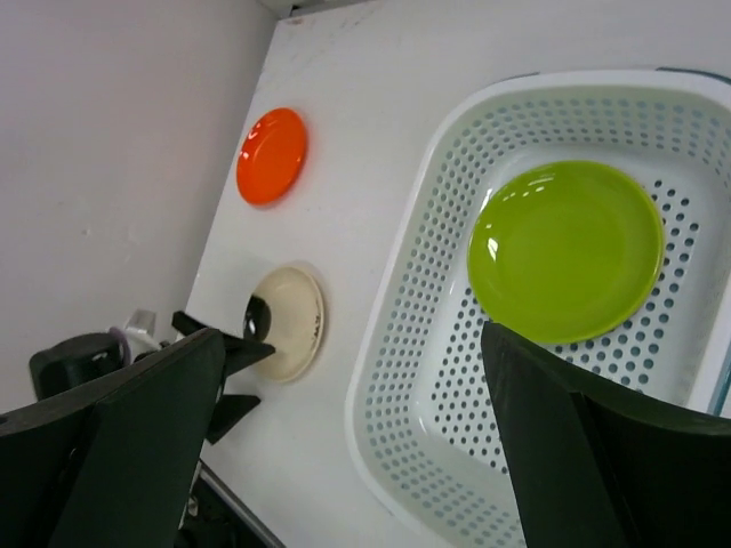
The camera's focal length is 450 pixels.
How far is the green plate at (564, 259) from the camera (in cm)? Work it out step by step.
Physical span ≈ 14.7 cm
Opposite edges: (485, 208), (648, 293)
Span in pixels = sqrt((648 - 485)^2 + (293 - 208)^2) = 184 px
Depth = focal length * physical span / span in pixels = 450 * 14.7 / 184 = 36.0 cm
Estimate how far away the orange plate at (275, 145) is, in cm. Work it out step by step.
Physical span ≈ 14.8 cm
Opposite edges: (249, 202), (294, 112)
Span in pixels = sqrt((294 - 249)^2 + (202 - 112)^2) = 101 px
Depth = focal length * physical span / span in pixels = 450 * 14.8 / 101 = 65.9 cm
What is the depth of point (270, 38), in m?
0.814
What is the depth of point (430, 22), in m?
0.539
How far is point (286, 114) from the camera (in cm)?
66.6
